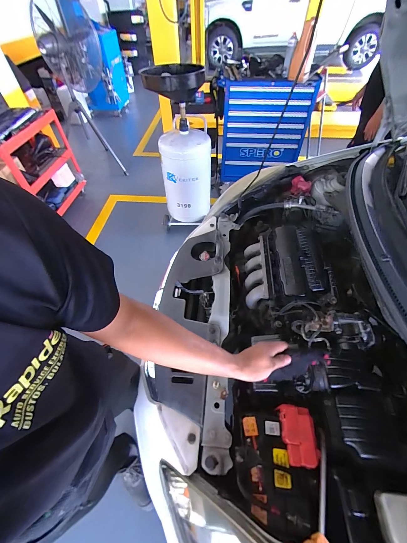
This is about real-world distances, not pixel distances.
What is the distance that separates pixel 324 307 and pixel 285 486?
17.07 inches

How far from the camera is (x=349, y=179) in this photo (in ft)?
3.00

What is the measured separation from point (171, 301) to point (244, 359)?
0.37m

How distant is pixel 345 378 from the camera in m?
0.54

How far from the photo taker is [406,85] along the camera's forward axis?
688mm

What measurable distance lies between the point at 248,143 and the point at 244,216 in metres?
1.20

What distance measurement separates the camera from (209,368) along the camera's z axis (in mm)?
462

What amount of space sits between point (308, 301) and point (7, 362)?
67.3 cm

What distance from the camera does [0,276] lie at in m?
0.18

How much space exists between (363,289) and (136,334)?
1.02 m

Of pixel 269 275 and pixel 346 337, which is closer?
pixel 346 337

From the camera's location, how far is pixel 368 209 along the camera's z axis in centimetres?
72.4

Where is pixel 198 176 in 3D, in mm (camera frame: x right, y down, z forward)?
(-39, -674, 1663)

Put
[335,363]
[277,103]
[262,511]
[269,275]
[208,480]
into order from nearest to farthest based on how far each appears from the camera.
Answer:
[262,511] → [208,480] → [335,363] → [269,275] → [277,103]

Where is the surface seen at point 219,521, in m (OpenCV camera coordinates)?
(0.033, 0.510, 0.478)

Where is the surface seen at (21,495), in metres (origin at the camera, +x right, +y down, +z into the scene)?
(-0.191, 0.235, 0.246)

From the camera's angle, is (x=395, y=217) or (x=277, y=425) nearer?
(x=277, y=425)

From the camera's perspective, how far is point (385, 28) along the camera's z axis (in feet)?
2.07

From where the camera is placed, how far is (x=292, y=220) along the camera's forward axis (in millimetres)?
1062

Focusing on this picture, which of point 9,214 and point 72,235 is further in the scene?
point 72,235

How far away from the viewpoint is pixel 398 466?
45.6cm

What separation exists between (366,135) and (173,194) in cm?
138.6

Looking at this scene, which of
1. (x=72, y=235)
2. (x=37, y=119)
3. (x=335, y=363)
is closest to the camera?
(x=72, y=235)
